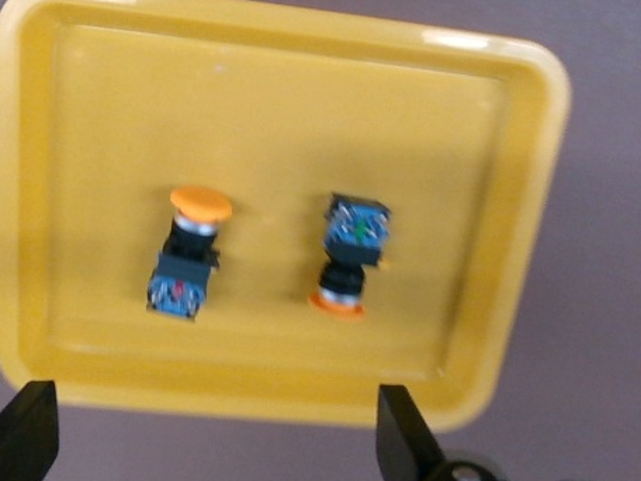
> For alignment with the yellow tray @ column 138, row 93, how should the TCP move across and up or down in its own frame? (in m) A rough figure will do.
left: 0.06m and up: 0.10m
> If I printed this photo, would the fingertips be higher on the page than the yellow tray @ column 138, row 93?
no
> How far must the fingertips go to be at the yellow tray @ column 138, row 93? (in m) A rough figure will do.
0.22m
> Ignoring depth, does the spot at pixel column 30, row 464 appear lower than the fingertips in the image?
yes
